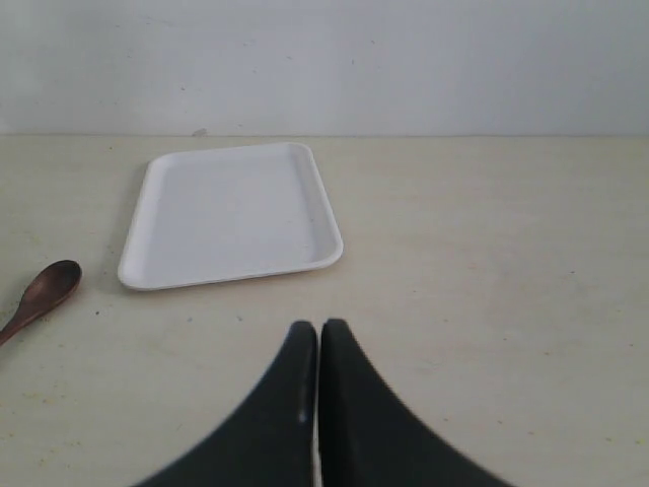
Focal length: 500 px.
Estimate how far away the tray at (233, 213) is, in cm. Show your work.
True size ≈ 19.5 cm
Edges: (131, 225), (327, 201)
Size in pixels = √((327 - 131)² + (225 - 201)²) = 197 px
Distance from the camera = focal length · true size / size in pixels = 500 · 19.5 / 197 = 49.5 cm
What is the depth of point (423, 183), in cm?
56.6
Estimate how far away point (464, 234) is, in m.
0.480
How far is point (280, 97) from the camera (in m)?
0.654
